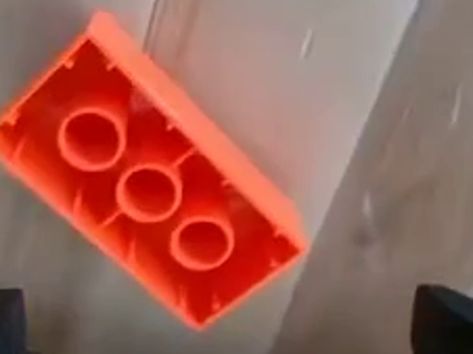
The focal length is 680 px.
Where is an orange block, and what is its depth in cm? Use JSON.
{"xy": [103, 137], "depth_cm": 13.4}
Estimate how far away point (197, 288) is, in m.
0.148
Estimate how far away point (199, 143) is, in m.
0.131
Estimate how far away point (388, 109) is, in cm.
15.1
